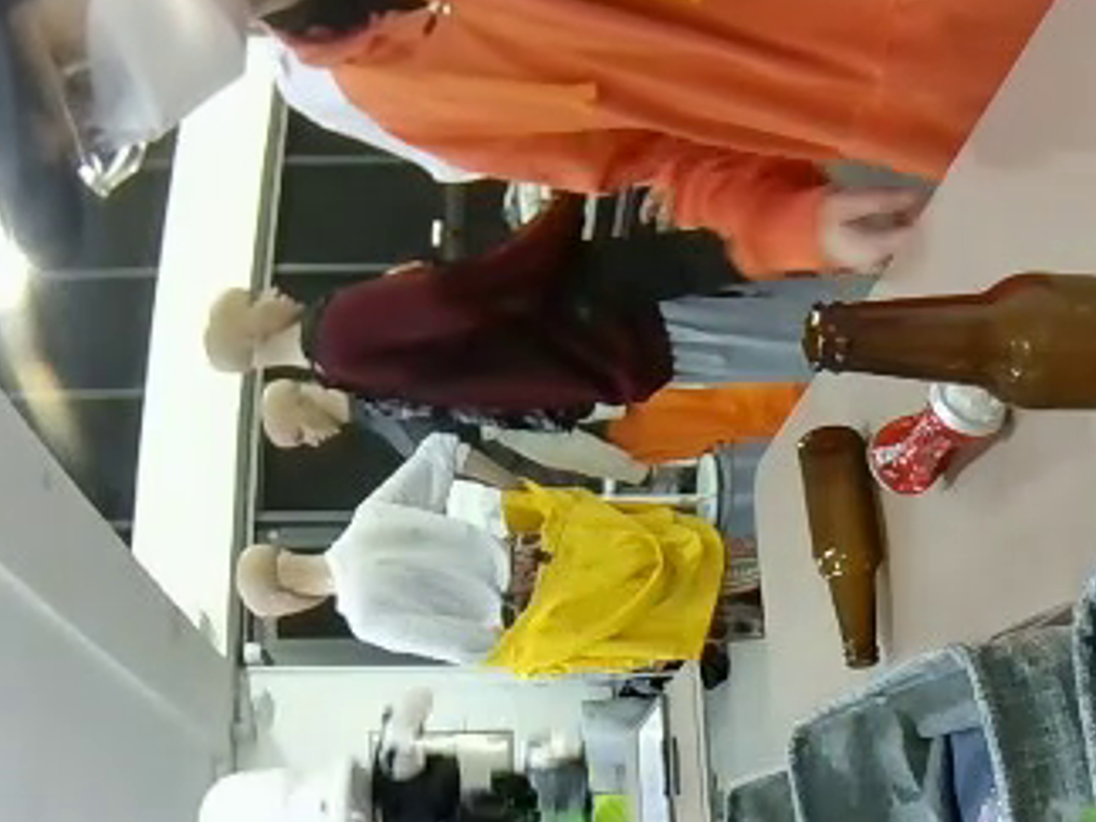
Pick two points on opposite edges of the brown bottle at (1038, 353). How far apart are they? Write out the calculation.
True span: about 5.1 cm
Edges: (1037, 408), (1040, 276)
Span in the image = sqrt((1040 - 1037)^2 + (408 - 276)^2) = 132 px
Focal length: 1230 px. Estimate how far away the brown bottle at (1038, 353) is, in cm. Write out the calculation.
Depth = focal length * true span / span in the image = 1230 * 5.1 / 132 = 47.5 cm
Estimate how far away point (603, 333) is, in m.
2.165
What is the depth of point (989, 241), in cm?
72.8
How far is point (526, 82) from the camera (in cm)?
74.3
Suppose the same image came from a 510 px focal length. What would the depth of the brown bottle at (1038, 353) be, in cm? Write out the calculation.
Depth = focal length * true span / span in the image = 510 * 5.1 / 132 = 19.7 cm
